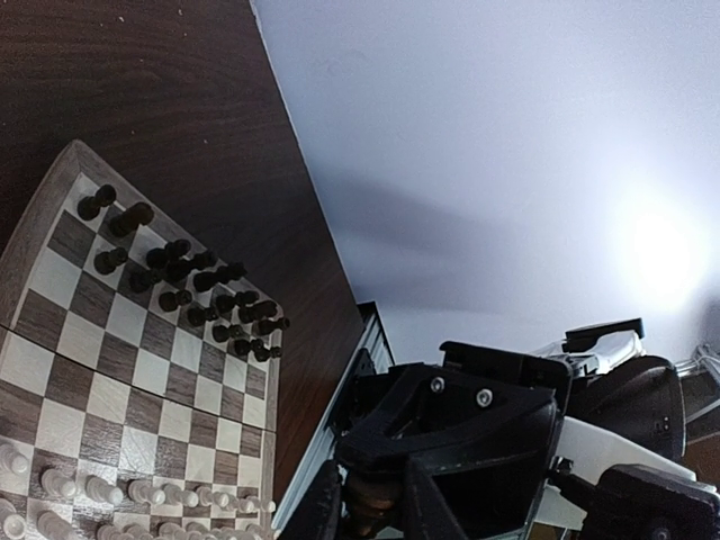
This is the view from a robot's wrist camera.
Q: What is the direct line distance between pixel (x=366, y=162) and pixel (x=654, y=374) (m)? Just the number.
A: 0.589
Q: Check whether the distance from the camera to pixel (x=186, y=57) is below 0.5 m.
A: Yes.
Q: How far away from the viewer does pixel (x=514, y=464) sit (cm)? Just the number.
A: 12.7
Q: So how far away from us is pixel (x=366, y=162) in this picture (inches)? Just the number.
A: 26.1
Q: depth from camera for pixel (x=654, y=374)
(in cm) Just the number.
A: 16.2
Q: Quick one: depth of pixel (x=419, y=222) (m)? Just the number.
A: 0.686
